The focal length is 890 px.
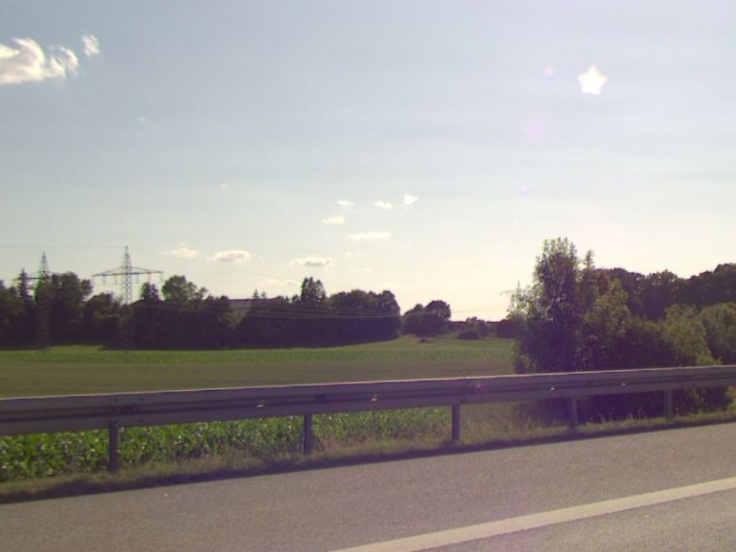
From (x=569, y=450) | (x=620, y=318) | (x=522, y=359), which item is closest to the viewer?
(x=569, y=450)

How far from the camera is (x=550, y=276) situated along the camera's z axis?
41.1m

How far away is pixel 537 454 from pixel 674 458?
1.42 m

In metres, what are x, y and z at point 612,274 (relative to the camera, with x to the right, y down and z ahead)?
(13.07, -0.14, 45.64)

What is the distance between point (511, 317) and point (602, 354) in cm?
477

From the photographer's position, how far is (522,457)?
8962mm

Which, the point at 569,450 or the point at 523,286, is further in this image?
the point at 523,286

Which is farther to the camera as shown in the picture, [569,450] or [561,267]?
[561,267]

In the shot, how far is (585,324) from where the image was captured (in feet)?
146

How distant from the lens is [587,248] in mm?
41753

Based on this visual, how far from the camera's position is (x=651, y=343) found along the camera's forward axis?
40965mm

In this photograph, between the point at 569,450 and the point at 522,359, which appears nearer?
the point at 569,450

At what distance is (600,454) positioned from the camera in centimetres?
907

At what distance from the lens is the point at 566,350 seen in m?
39.6

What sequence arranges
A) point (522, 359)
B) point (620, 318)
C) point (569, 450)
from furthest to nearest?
point (522, 359)
point (620, 318)
point (569, 450)

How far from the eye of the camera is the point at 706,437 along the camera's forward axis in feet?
33.3

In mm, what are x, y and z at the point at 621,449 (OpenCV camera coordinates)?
(2804, 1823, 9381)

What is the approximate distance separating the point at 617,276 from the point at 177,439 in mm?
28130

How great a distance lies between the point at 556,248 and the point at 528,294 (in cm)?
255

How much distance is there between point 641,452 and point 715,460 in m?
0.88

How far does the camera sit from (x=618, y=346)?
41.6m

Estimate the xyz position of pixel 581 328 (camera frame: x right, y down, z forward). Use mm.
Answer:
(10253, 2373, 40881)

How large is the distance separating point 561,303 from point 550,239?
2995mm
